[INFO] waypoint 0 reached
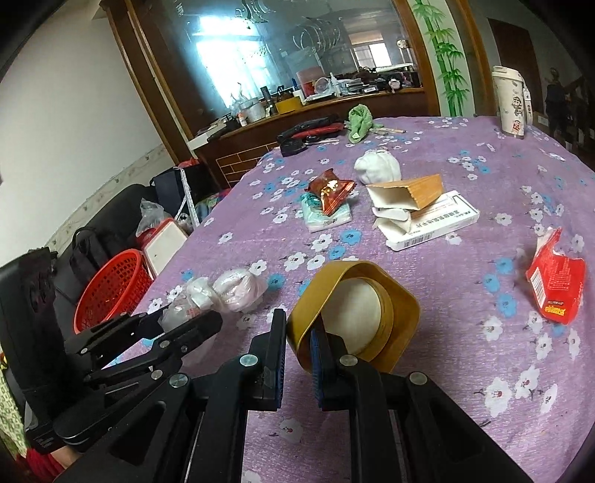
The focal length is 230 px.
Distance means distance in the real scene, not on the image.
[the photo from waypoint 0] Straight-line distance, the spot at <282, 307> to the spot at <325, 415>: 10.6 centimetres.
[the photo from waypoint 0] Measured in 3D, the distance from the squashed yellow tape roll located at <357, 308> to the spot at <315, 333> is 4.5 centimetres.
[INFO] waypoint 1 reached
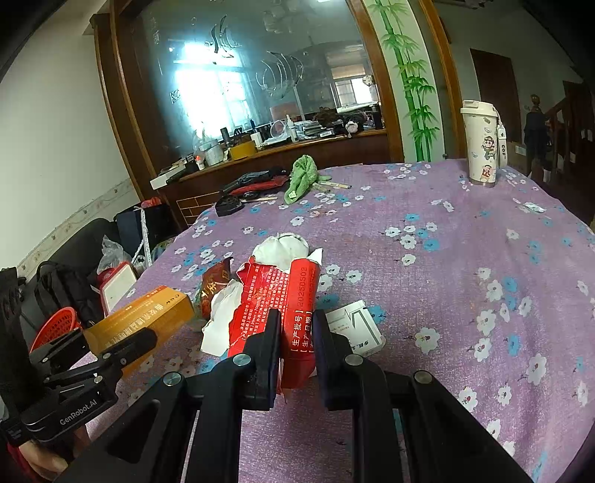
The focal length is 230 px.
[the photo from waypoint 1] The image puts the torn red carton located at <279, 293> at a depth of 13.0 centimetres.
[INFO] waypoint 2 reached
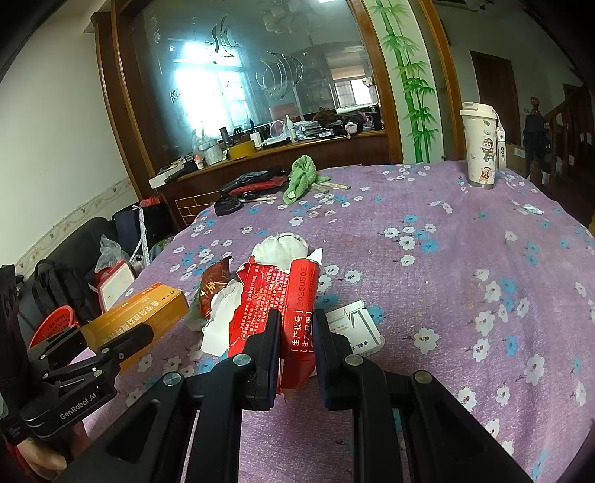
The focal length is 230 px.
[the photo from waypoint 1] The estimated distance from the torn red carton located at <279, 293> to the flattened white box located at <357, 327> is 8.6 centimetres.
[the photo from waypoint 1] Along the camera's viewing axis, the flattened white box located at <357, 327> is 17.8 centimetres out.
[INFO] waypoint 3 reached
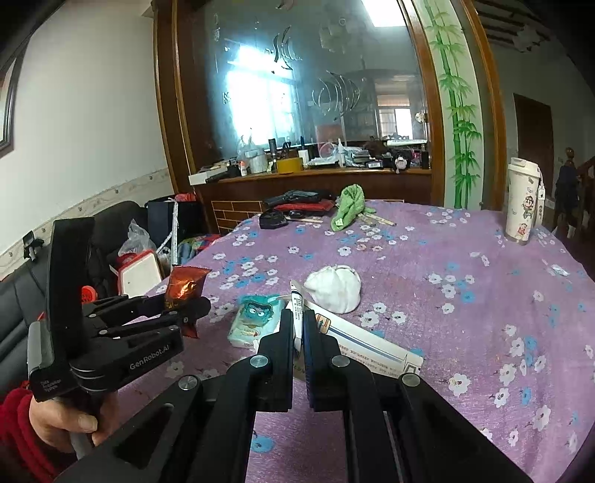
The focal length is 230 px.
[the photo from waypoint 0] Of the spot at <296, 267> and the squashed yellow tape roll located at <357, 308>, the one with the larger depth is the spot at <296, 267>.
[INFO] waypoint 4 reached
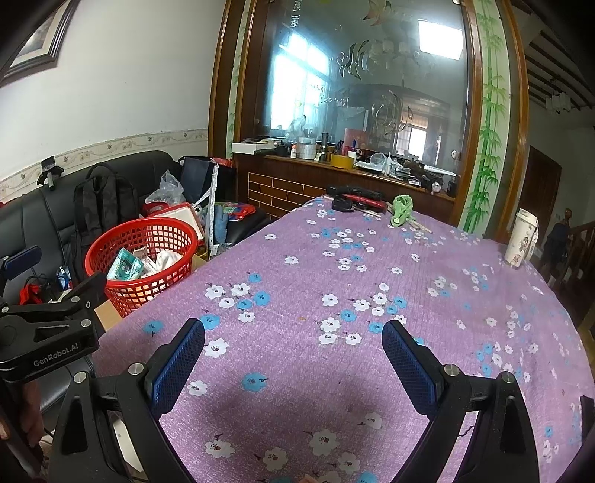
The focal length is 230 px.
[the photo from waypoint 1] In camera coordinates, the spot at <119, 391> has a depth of 17.6 centimetres.
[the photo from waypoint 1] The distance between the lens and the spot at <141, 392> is 17.5 centimetres.
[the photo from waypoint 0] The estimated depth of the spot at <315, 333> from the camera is 9.6 centimetres.
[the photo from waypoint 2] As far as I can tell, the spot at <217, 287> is 23.1 centimetres from the camera.
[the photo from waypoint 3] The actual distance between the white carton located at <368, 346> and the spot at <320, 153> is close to 81.8 centimetres.
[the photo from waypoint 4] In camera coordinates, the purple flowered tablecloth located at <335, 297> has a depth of 31.7 centimetres.
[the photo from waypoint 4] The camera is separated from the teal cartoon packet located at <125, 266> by 32.3 centimetres.
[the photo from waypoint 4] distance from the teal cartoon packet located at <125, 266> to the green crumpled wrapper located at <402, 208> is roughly 73.2 centimetres
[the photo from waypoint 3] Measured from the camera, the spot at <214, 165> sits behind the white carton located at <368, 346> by 99.2 centimetres.
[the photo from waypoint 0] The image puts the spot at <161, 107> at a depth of 109.2 centimetres.
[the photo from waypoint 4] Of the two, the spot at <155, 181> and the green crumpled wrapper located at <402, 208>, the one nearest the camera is the green crumpled wrapper located at <402, 208>.
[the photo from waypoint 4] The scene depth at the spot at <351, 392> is 18.8 centimetres.
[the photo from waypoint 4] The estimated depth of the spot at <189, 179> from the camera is 110.4 centimetres.
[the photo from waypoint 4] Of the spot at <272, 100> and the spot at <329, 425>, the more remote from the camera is the spot at <272, 100>.
